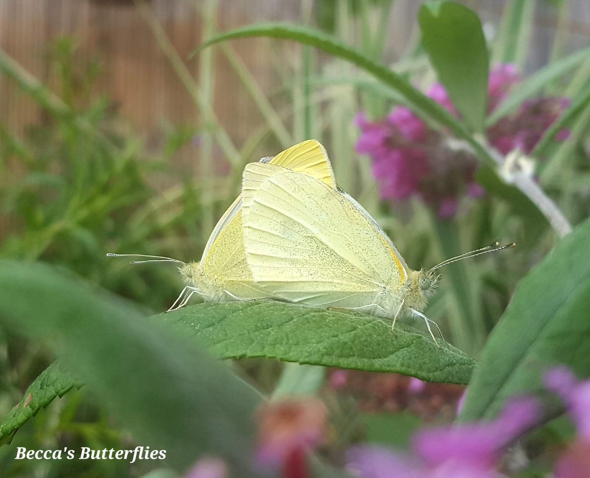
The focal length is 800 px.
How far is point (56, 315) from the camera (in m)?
0.063
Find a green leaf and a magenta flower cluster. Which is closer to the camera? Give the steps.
Green leaf: at (301, 344), depth ≈ 8.6 cm
Magenta flower cluster: at (442, 156), depth ≈ 17.0 cm
Compare the depths: 8.6 < 17.0
Answer: green leaf
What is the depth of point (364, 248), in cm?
13.4
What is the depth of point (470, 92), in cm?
13.7
